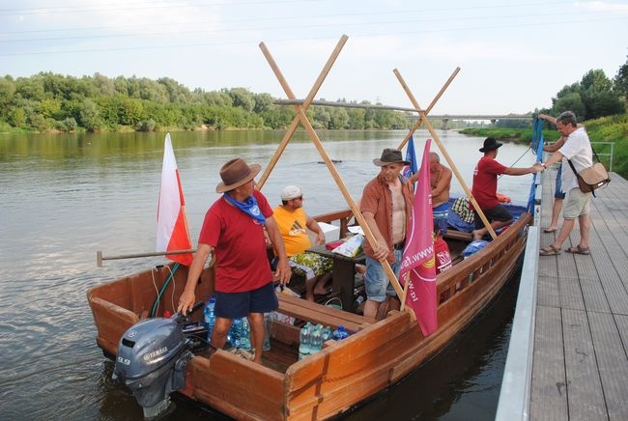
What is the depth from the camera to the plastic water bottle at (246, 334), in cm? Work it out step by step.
Opposite edges: (245, 317), (246, 350)
Real size across the line of sight ≈ 32.7 cm
Apparent size = √((246 - 245)² + (350 - 317)²) = 33 px
Focal length ≈ 500 px
Depth = focal length × real size / apparent size = 500 × 32.7 / 33 = 495.5 cm
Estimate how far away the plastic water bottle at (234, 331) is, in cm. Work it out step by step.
Opposite edges: (236, 319), (233, 347)
Real size across the line of sight ≈ 28.3 cm
Apparent size = √((236 - 233)² + (347 - 319)²) = 28 px
Depth = focal length × real size / apparent size = 500 × 28.3 / 28 = 505.4 cm
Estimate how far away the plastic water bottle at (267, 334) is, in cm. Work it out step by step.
Opposite edges: (268, 313), (267, 351)
Real size across the line of sight ≈ 38.4 cm
Apparent size = √((268 - 267)² + (351 - 313)²) = 38 px
Depth = focal length × real size / apparent size = 500 × 38.4 / 38 = 505.3 cm
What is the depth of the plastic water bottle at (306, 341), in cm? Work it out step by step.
Opposite edges: (306, 322), (304, 358)
Real size across the line of sight ≈ 33.2 cm
Apparent size = √((306 - 304)² + (358 - 322)²) = 36 px
Depth = focal length × real size / apparent size = 500 × 33.2 / 36 = 461.1 cm
